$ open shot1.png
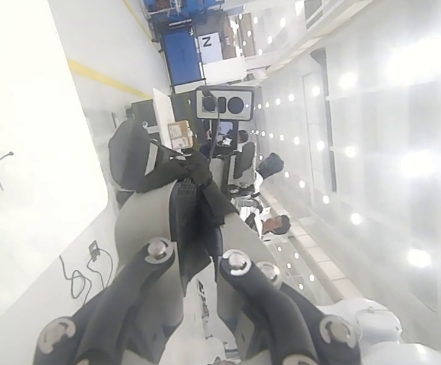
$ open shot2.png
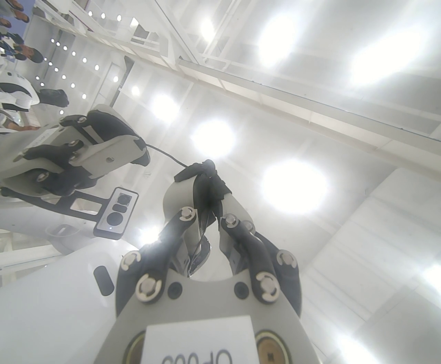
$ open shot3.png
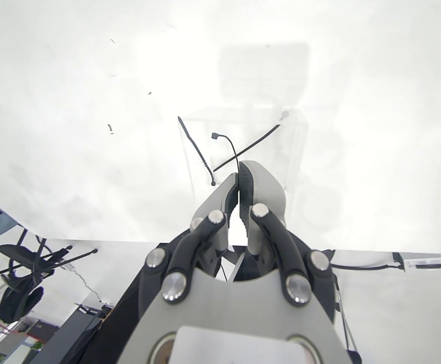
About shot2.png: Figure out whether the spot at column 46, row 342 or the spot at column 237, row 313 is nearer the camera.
The spot at column 237, row 313
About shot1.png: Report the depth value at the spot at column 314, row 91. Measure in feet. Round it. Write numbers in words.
Twenty-two feet
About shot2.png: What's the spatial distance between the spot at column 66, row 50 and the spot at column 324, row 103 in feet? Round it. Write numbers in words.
Twenty-seven feet
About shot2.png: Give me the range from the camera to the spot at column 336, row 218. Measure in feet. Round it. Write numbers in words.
Twelve feet
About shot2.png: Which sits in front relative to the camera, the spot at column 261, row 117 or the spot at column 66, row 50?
The spot at column 261, row 117
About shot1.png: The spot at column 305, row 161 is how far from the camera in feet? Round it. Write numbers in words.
Twenty-three feet
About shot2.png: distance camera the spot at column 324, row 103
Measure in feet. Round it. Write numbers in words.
Eleven feet
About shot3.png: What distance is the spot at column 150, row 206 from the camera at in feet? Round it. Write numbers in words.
One foot
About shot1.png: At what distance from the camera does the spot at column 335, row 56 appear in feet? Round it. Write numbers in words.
Twenty feet
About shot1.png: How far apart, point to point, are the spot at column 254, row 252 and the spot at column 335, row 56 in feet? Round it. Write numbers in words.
Twenty-three feet
